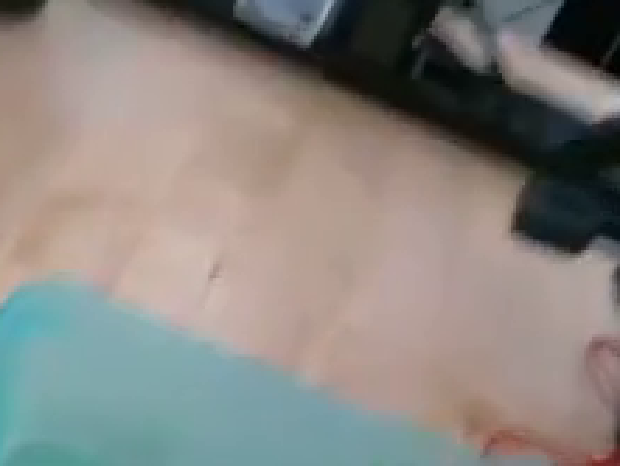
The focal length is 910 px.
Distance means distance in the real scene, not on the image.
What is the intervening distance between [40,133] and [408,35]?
8.67 inches

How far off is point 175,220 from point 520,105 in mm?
258

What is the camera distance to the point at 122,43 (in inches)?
20.04

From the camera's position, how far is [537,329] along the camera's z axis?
448mm

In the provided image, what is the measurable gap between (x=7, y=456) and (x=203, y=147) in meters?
0.208

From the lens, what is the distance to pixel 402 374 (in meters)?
0.395

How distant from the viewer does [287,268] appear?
421 millimetres

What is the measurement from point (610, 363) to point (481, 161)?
0.157m

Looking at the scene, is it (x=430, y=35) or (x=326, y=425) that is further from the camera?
(x=430, y=35)

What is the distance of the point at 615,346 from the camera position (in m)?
0.460

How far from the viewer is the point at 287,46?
0.548 meters

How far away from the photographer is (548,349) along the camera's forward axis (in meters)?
0.439

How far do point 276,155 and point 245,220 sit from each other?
5.9 centimetres

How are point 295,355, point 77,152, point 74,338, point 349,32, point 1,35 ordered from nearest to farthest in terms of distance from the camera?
point 74,338 → point 295,355 → point 77,152 → point 1,35 → point 349,32

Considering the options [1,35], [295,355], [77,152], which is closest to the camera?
[295,355]

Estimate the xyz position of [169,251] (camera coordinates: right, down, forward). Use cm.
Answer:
(-6.0, 0.9, 40.2)

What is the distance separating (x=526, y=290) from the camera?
0.470 meters

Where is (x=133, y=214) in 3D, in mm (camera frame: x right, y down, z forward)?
(-77, -7, 413)

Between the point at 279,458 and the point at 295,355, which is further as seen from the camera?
the point at 295,355

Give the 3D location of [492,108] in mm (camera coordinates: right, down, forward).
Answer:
(112, -75, 559)

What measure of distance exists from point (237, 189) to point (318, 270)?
60mm

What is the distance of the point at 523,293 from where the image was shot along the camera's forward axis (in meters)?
0.467

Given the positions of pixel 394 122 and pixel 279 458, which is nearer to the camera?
pixel 279 458
